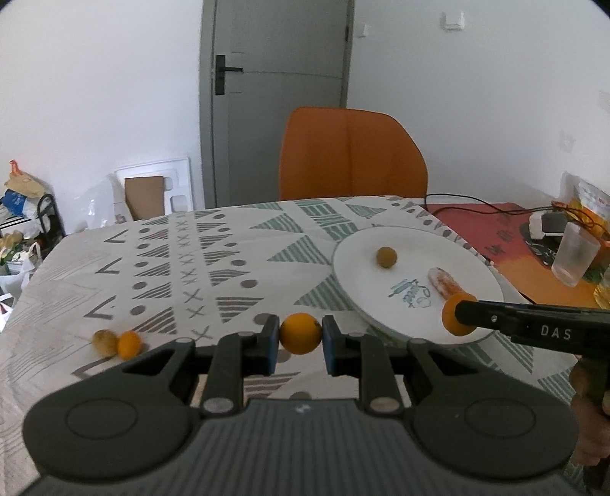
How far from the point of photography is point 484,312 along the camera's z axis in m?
0.178

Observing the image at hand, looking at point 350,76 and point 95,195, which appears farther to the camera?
point 350,76

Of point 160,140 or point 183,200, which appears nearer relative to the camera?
point 160,140

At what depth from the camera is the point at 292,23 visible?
1222 mm

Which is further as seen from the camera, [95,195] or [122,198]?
[122,198]

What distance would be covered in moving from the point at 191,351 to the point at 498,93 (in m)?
1.087

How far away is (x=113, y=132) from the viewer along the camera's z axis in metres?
1.226

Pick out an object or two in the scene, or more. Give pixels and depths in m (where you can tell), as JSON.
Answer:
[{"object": "small orange", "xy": [129, 345], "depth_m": 0.214}, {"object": "brown fruit", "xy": [104, 343], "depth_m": 0.206}, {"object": "orange chair", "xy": [350, 156], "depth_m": 0.795}, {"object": "white plate", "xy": [366, 305]}, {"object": "glass", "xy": [575, 259]}]

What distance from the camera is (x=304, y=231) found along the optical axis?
0.421m

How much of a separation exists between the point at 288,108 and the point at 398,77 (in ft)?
2.219

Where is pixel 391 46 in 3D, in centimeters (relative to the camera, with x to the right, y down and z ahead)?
(44.7, -105.1, 108.9)

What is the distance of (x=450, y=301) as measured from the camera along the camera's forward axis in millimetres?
217

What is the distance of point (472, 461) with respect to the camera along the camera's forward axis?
0.036 metres

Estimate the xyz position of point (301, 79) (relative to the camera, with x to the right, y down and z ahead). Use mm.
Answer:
(-6, -1037, 1445)

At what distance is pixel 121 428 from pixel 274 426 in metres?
0.034

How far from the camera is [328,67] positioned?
1.446 metres

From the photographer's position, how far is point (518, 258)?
426mm

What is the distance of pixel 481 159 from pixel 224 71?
1.332 m
